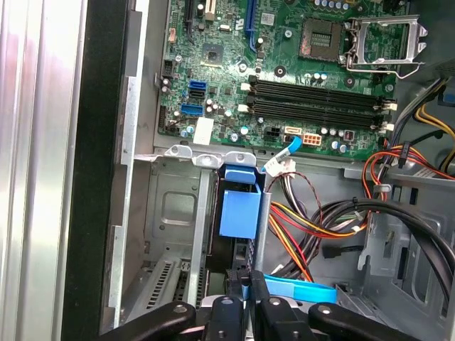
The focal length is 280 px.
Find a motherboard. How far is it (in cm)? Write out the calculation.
Location: (257, 67)
Edge pixels: (163, 60), (395, 81)
Apparent size = √((395 − 163)² + (81 − 60)²) = 233 px
Actual size ≈ 24.4 cm
Distance = focal length × actual size / apparent size = 280 × 24.4 / 233 = 29.3 cm
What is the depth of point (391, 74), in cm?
29.6
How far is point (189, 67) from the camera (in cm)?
28.8
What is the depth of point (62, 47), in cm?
30.0
